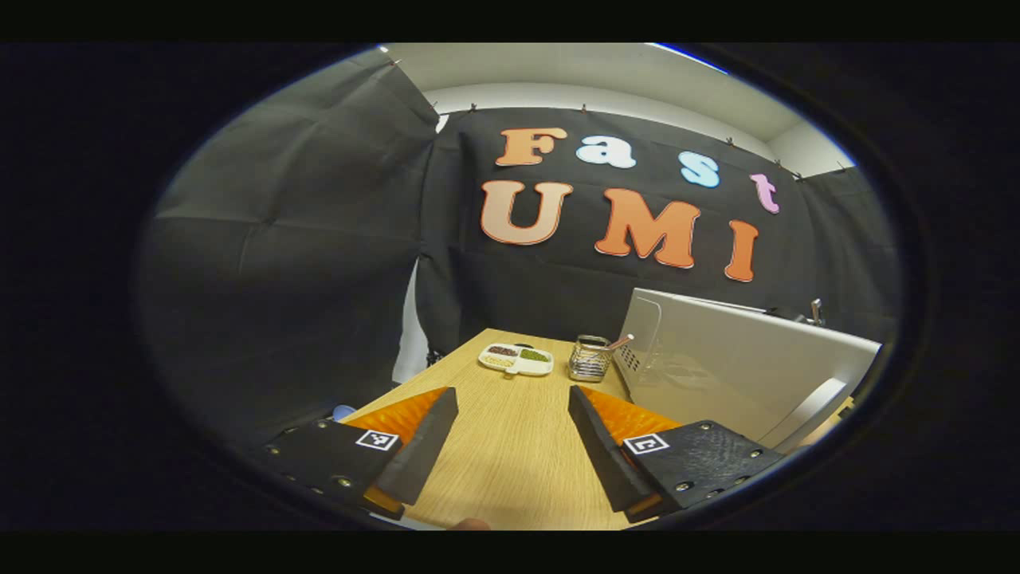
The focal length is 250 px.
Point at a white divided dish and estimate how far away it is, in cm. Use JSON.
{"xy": [516, 359], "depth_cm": 53.4}
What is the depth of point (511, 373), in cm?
46.5
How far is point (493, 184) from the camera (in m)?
0.902
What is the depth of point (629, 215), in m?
0.781
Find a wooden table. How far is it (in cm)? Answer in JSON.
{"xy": [510, 455], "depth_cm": 23.4}
